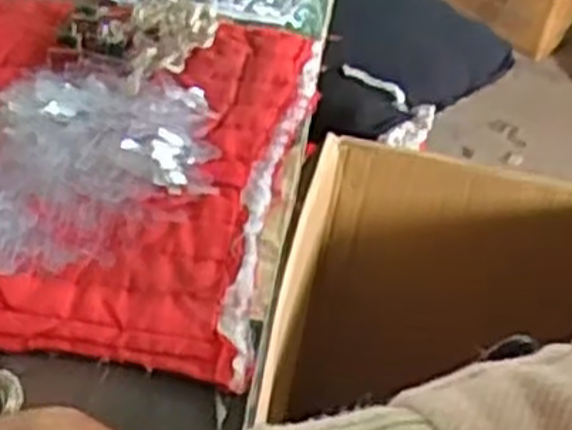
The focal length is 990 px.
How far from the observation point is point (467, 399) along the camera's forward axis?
13.40 inches

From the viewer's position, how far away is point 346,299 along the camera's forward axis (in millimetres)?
1071

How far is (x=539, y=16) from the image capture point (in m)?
2.193

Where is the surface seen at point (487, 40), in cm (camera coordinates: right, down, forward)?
(23.5, -20.4, 116.0)

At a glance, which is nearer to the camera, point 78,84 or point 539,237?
point 78,84

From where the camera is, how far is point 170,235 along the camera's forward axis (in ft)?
1.655

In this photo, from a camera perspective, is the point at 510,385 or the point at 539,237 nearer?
the point at 510,385

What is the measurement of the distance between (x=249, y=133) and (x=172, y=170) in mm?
56

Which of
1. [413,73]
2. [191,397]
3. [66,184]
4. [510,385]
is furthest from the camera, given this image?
[413,73]

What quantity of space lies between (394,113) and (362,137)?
0.057 m

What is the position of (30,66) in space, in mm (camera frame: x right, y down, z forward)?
(-158, -91, 595)

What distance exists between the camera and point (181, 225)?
51.0cm

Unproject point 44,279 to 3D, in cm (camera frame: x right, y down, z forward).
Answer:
(-11.4, 3.1, 46.6)

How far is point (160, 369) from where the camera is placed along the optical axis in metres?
0.442

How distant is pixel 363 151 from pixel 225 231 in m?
0.484

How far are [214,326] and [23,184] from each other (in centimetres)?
13.3

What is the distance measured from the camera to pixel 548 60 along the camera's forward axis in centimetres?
223.7

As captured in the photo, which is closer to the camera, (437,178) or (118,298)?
(118,298)

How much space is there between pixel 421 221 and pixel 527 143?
103.4 centimetres

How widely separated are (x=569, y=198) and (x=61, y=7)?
21.33 inches

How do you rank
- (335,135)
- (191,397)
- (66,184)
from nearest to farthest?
(191,397), (66,184), (335,135)

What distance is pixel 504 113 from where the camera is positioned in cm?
196.2

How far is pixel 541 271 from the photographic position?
3.339ft
